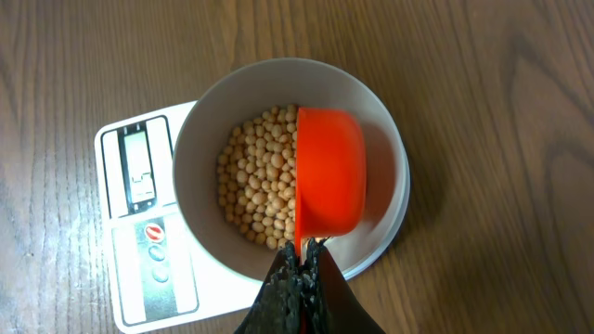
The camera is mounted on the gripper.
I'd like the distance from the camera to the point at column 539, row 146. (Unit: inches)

9.6

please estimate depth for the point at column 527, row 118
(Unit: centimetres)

24.9

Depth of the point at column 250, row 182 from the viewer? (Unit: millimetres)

184

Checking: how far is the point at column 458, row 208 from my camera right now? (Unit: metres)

0.233

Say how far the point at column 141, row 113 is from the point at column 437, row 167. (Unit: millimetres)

245

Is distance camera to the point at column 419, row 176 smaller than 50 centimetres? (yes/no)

yes

